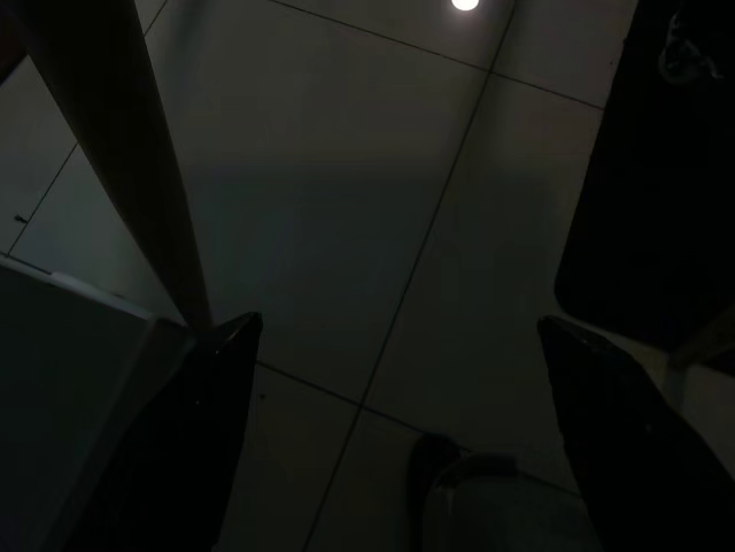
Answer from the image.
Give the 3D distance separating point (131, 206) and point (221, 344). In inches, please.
~10.6 inches
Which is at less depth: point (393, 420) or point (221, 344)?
Point (221, 344) is in front.
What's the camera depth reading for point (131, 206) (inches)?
It's about 12.5 inches away.
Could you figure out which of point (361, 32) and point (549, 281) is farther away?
Point (361, 32) is farther.
